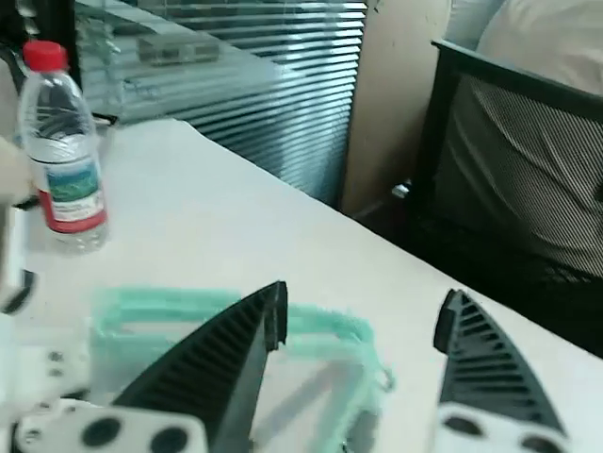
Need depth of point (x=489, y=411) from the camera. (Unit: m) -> 0.087
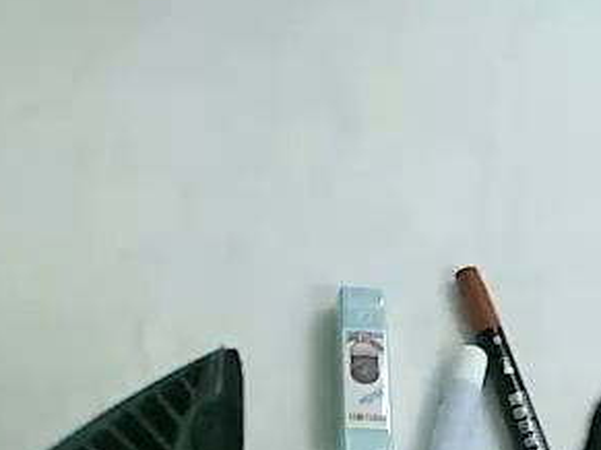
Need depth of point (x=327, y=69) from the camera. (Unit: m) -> 0.406
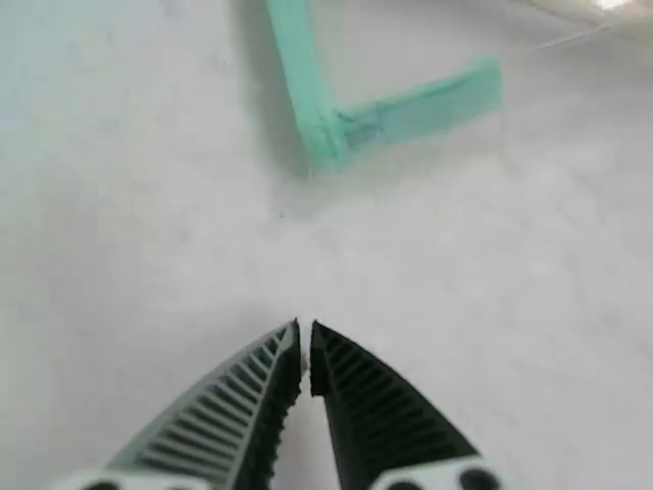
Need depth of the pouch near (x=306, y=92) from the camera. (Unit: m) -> 0.144
